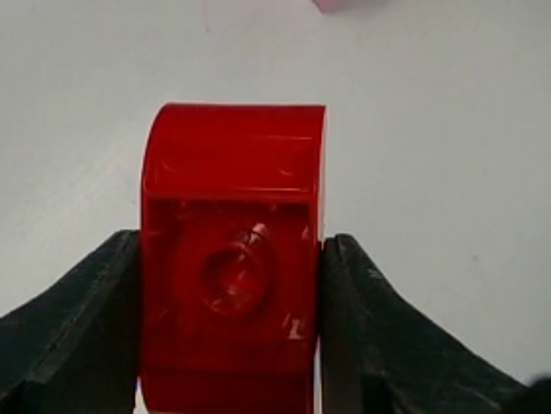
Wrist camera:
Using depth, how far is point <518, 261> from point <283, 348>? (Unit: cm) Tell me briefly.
~33.9 cm
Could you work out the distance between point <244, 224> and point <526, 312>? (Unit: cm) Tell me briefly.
Just about 34.2 cm.
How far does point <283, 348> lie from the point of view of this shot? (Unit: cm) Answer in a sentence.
The camera is 13.3 cm from point <283, 348>.
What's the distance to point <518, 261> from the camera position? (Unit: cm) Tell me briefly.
Looks like 44.3 cm.
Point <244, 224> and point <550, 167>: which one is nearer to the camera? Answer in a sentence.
Point <244, 224> is closer.
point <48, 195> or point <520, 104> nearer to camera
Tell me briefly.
Should be point <48, 195>.
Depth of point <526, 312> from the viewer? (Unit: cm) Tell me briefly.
43.7 cm or so.
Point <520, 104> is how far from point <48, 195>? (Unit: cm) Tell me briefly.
Around 28.9 cm.
